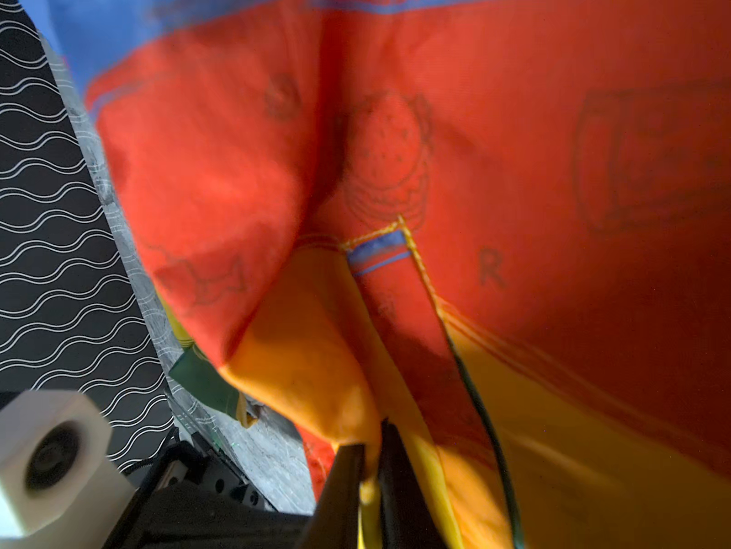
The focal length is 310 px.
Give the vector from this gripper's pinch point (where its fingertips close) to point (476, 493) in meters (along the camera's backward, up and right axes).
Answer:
(0.000, -0.015, 0.034)

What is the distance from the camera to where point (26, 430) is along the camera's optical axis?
9.8cm

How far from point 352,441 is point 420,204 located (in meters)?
0.06

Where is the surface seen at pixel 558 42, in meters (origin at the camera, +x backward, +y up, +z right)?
(-0.045, 0.033, 0.029)

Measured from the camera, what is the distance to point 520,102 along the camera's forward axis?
1.99 inches

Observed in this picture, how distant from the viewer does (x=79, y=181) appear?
55.8 cm

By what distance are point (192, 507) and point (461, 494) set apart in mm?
119

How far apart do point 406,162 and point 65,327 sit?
28.55 inches

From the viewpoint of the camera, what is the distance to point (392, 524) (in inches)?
2.53

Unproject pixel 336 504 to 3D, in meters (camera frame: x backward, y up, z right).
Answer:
(-0.066, -0.045, -0.006)

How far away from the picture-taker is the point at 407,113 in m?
0.06

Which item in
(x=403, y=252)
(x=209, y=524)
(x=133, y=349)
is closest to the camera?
(x=403, y=252)

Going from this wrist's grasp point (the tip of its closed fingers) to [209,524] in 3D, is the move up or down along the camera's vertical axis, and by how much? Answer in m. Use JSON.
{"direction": "down", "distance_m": 0.051}

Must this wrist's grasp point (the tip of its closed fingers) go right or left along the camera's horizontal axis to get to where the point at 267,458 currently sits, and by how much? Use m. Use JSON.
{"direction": "left", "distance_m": 0.091}

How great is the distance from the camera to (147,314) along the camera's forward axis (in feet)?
1.73

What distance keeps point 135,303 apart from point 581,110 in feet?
2.47

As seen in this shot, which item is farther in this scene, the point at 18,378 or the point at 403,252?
the point at 18,378

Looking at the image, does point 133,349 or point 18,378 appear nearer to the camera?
point 18,378

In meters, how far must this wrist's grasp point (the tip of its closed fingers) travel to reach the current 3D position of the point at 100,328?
0.69

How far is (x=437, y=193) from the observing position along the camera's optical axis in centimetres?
6.5

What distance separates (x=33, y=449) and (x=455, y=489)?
0.14 metres

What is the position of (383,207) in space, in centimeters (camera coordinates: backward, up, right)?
(-7.4, 1.5, 0.4)

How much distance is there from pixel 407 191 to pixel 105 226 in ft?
2.36

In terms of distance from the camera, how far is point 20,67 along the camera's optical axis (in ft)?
1.67

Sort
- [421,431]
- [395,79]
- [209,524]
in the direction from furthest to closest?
[209,524] > [421,431] > [395,79]

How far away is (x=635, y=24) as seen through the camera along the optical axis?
0.134 feet

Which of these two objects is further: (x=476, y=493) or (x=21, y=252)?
(x=21, y=252)
